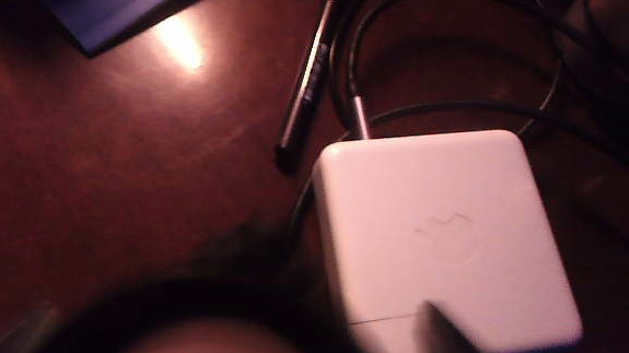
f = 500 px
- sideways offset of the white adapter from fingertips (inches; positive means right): 2.4
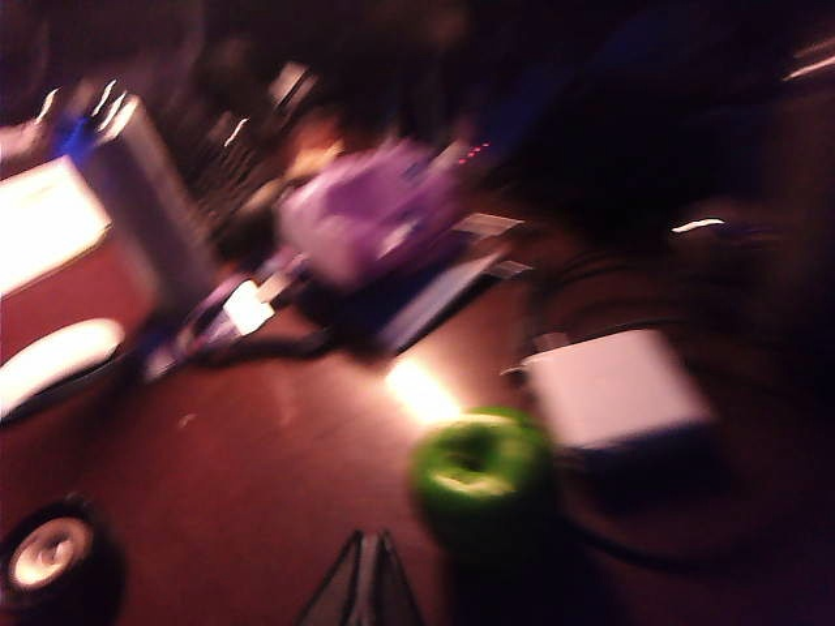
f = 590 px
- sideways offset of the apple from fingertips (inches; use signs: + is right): 1.3
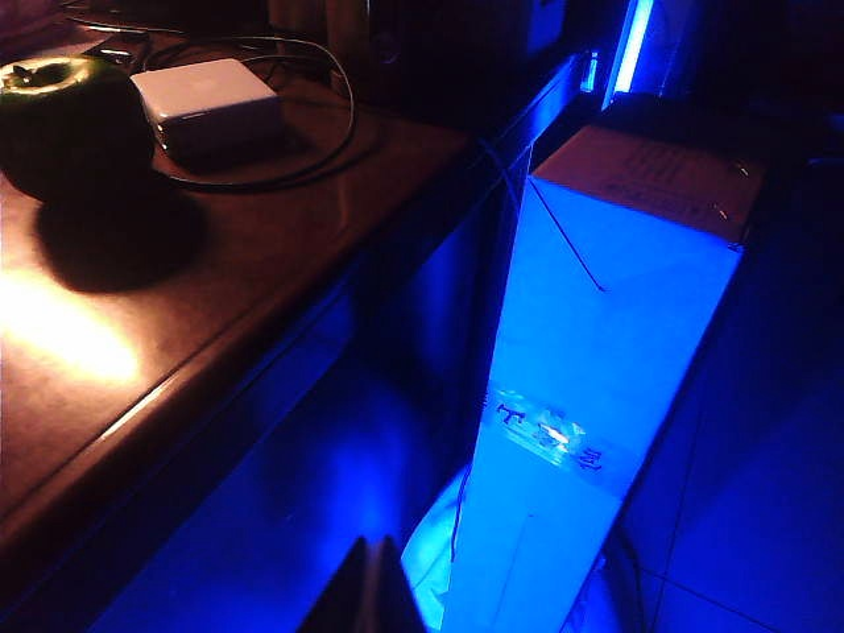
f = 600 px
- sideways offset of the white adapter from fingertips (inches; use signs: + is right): -5.4
